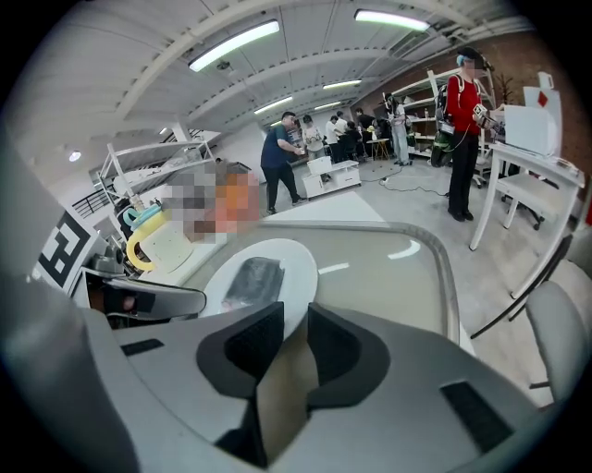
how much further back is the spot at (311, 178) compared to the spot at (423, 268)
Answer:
About 2.208 m
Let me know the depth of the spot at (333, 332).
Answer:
About 0.072 m
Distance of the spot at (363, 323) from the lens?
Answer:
About 0.067 m
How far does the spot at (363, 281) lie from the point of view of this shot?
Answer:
About 0.189 m
